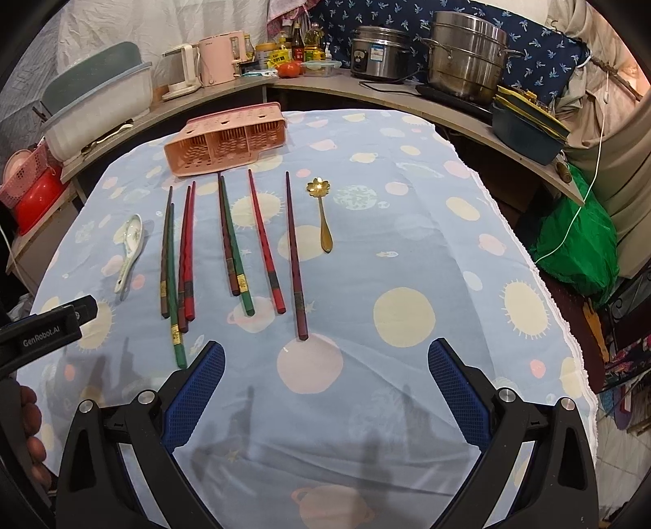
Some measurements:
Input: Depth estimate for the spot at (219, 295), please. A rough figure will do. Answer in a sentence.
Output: In this image, the depth of the spot at (219, 295) is roughly 8 in.
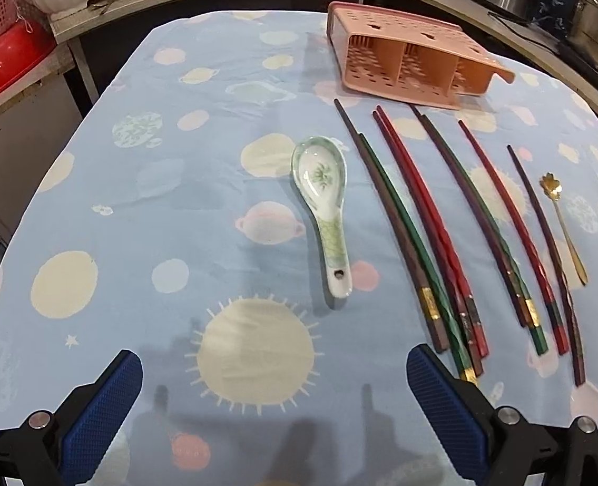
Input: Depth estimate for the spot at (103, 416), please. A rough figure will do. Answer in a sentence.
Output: In this image, the depth of the spot at (103, 416) is roughly 3 in.
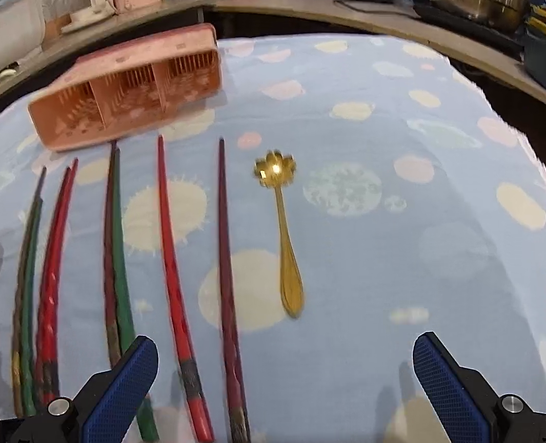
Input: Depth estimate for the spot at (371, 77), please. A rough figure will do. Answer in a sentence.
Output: In this image, the depth of the spot at (371, 77) is roughly 13 in.
